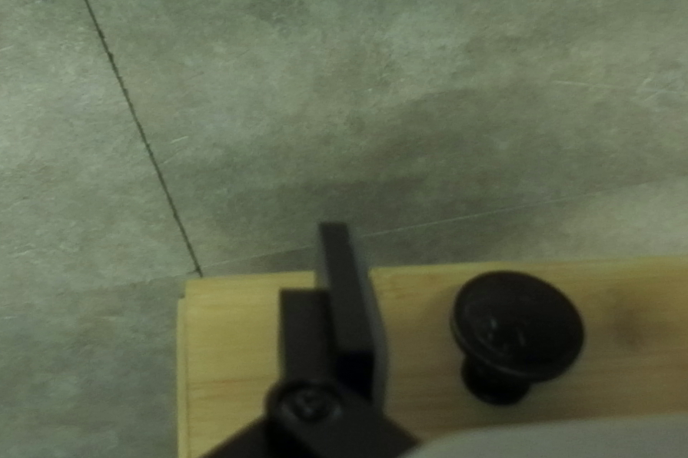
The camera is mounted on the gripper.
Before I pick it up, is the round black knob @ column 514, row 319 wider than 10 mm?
yes

